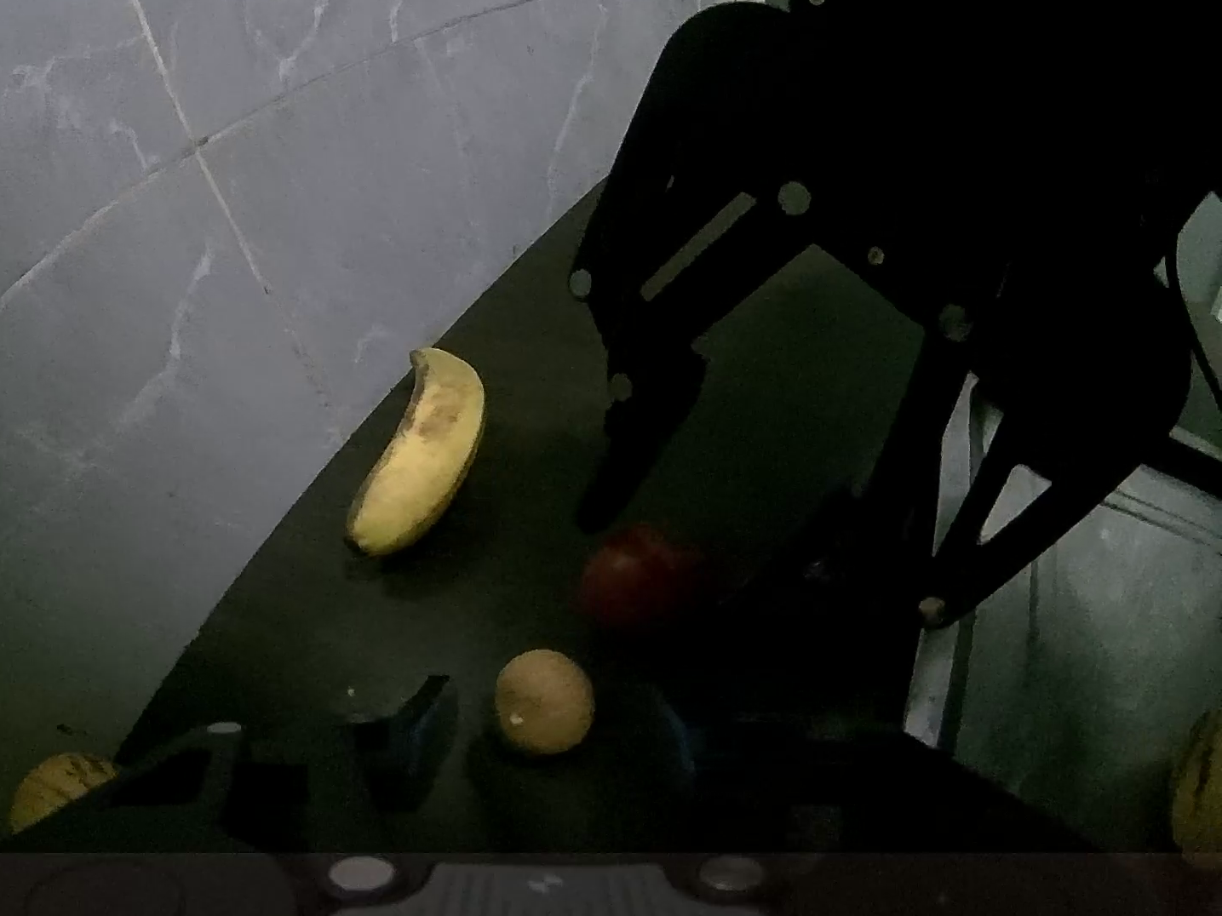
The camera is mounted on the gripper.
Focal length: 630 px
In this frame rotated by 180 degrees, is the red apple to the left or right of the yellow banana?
left

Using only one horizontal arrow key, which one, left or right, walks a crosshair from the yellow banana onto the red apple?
right

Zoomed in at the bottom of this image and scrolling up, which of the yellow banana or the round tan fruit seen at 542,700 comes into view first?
the round tan fruit

